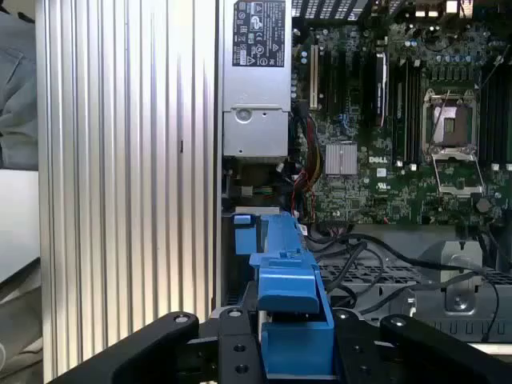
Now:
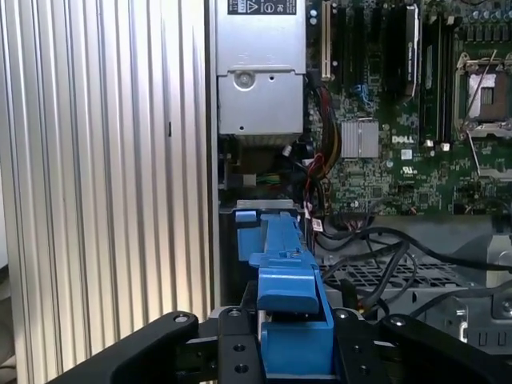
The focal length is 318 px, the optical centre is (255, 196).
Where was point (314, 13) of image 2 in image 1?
[305, 54]
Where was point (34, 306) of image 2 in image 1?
[60, 294]
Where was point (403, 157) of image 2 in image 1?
[378, 174]
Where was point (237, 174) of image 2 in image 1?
[237, 186]
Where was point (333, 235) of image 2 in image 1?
[318, 239]
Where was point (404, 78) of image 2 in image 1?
[374, 111]
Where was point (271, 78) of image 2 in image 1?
[264, 114]
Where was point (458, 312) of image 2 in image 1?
[409, 300]
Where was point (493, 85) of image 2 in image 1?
[454, 116]
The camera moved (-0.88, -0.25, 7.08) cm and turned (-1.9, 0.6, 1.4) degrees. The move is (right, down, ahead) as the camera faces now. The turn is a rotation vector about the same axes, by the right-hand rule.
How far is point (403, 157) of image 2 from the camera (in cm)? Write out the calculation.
Same point in image 1: (378, 174)
Lens distortion: small
Corrected for the turn = (378, 174) rotated by (1.9, -0.6, -1.4) degrees = (374, 161)
Parallax in x = 374 - 403 = -29 px
Pixels from centre = 374 - 255 = 119 px
Depth = (focal length × move right - pixels from centre × move ahead) / parallax = (318 × (-0.88) - 119 × 7.08) / (-29) = (-279.84 - 842.52) / (-29) = -1122.36 / (-29) = 38.7 cm
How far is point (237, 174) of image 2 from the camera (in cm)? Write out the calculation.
Same point in image 1: (237, 186)
Lens distortion: small
Corrected for the turn = (237, 186) rotated by (1.9, -0.6, -1.4) degrees = (233, 176)
Parallax in x = 233 - 237 = -4 px, too small to triangulate
Depth by eye ≈ 27.0 cm
